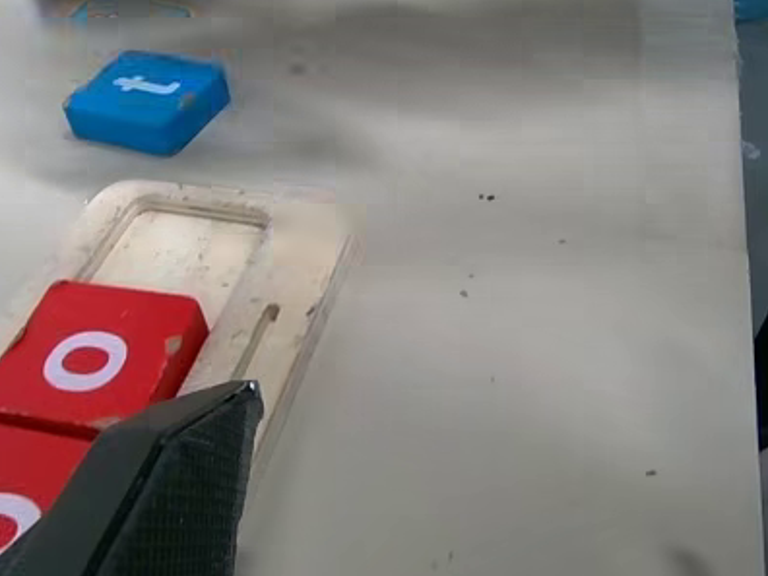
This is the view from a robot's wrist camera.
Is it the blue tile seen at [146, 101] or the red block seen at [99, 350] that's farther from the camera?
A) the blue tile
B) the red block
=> A
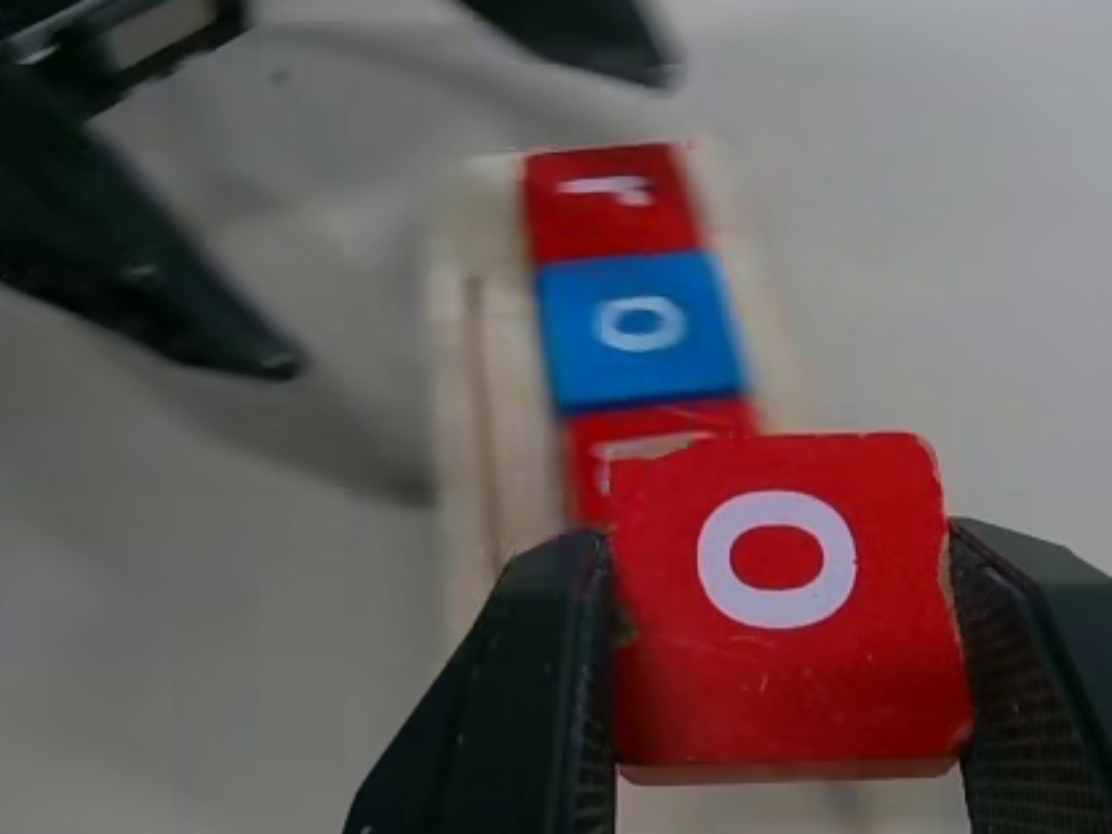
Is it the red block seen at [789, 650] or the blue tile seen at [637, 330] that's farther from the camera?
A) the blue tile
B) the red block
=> A
